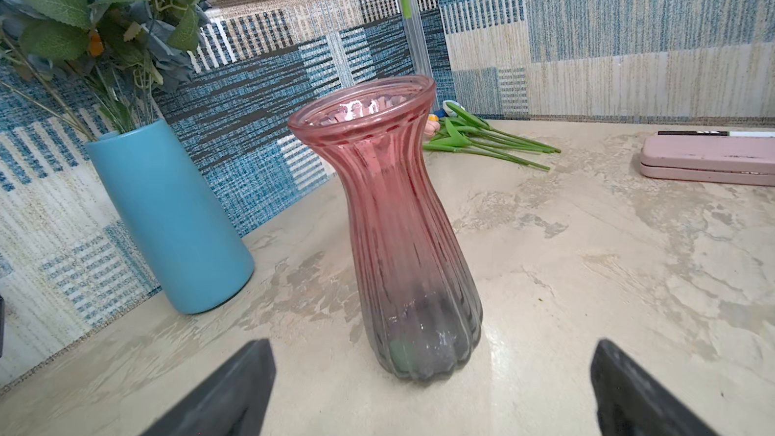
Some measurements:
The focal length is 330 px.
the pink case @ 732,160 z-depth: 38 cm
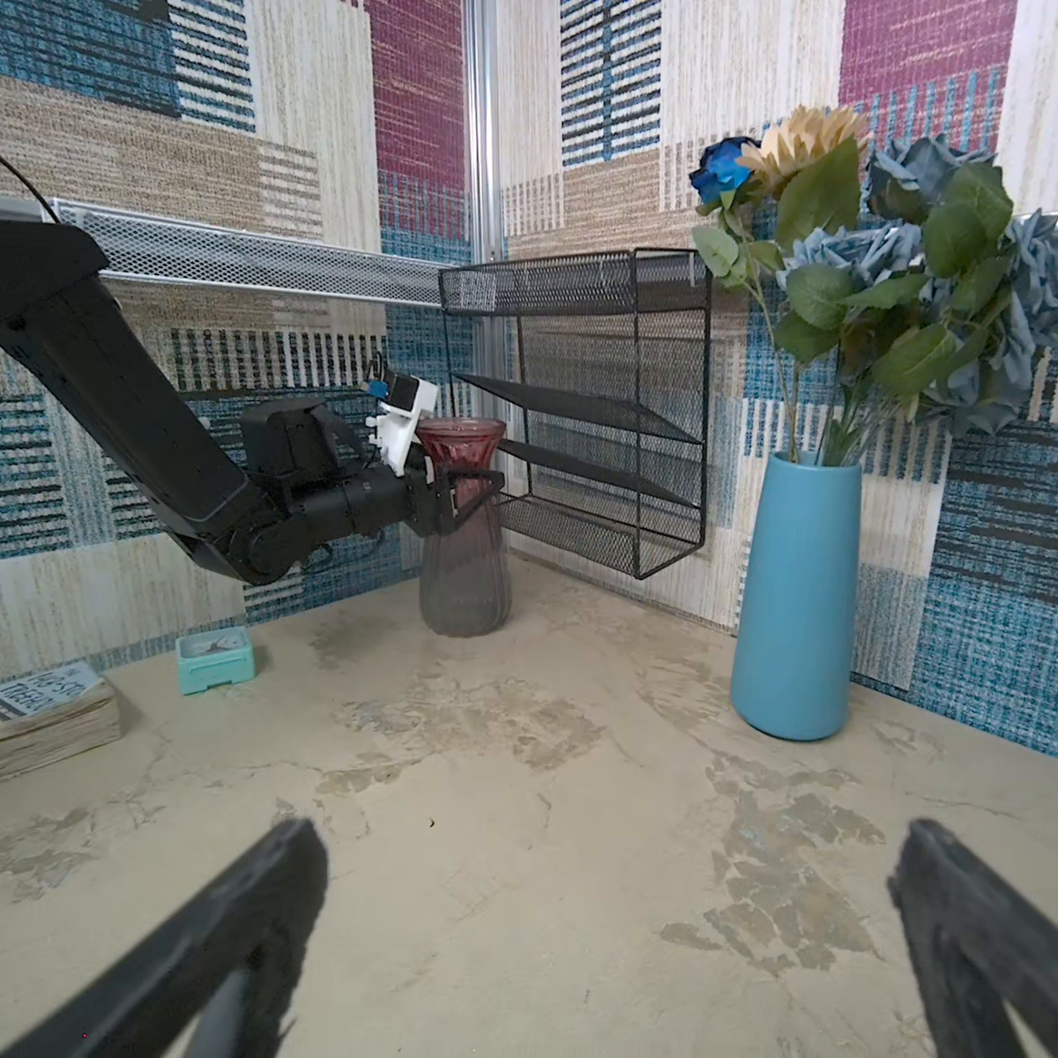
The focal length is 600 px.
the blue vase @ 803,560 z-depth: 46 cm
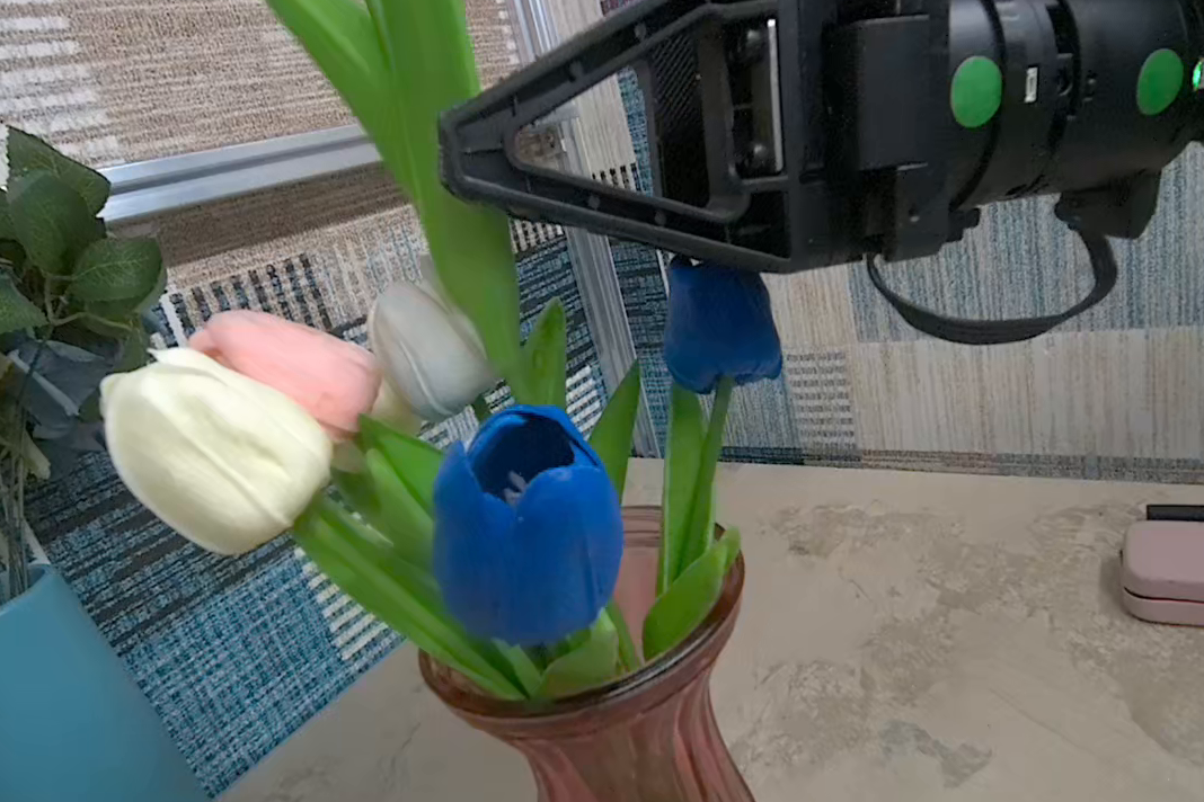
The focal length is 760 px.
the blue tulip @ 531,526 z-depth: 12 cm
